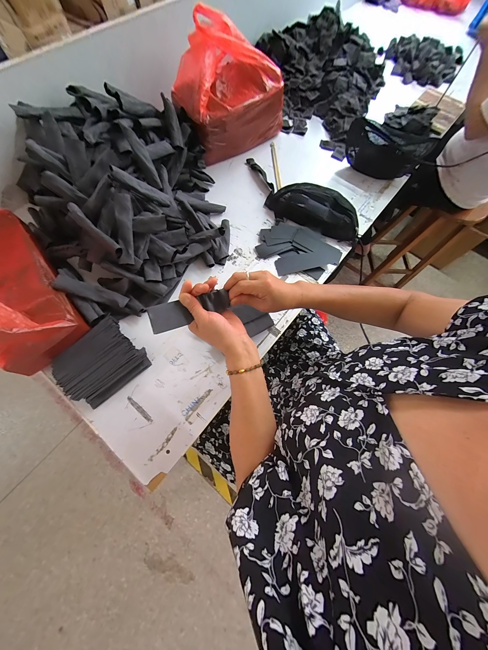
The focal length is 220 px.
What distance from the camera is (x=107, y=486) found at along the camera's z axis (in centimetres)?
105.8

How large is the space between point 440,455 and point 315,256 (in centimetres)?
56.9

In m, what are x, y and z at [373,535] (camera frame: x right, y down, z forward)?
(0.095, 0.154, 0.157)

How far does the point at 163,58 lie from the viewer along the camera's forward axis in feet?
2.34

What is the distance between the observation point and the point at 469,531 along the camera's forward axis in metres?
0.13

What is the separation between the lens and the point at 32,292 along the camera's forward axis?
472 millimetres

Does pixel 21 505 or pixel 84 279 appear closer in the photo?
pixel 84 279

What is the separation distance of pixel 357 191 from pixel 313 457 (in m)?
0.87

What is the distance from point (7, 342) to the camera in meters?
0.40

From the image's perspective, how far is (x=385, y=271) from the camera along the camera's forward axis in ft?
4.40

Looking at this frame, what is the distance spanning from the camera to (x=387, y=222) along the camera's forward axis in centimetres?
131.4

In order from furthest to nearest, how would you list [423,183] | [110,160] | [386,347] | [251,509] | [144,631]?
[144,631] > [423,183] > [110,160] > [386,347] > [251,509]

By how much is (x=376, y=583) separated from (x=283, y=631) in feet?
0.23

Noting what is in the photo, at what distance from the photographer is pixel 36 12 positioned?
1.27 m

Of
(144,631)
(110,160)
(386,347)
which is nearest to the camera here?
(386,347)

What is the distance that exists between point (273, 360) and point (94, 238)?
566 millimetres

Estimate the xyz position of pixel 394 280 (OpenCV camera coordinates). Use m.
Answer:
(1.077, -0.319, 1.541)

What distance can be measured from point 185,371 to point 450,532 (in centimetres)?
47.4

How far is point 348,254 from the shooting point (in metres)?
0.67

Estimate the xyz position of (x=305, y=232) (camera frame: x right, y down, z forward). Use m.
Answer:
(0.189, -0.285, 0.663)

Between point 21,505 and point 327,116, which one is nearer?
point 327,116

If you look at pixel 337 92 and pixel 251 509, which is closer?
pixel 251 509

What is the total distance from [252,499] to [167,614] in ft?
4.23
